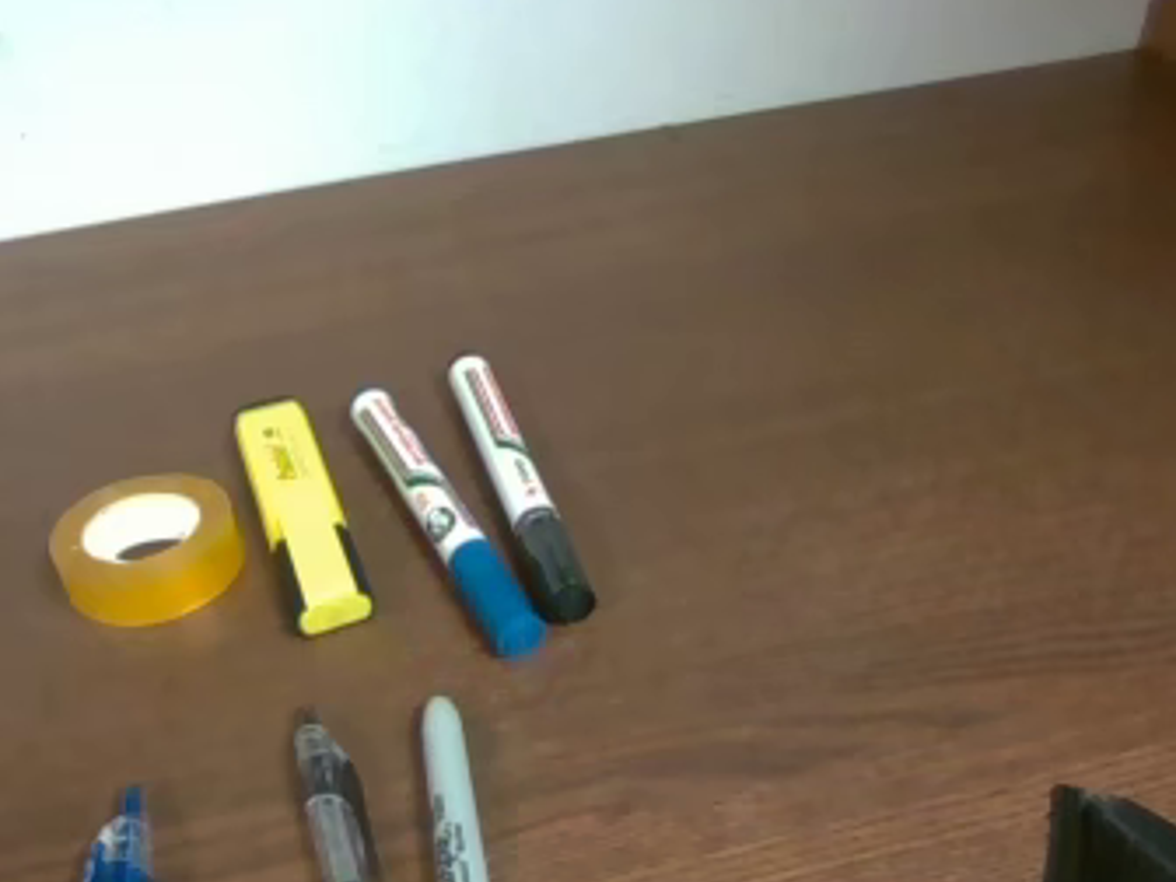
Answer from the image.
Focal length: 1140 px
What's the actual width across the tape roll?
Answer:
5.4 centimeters.
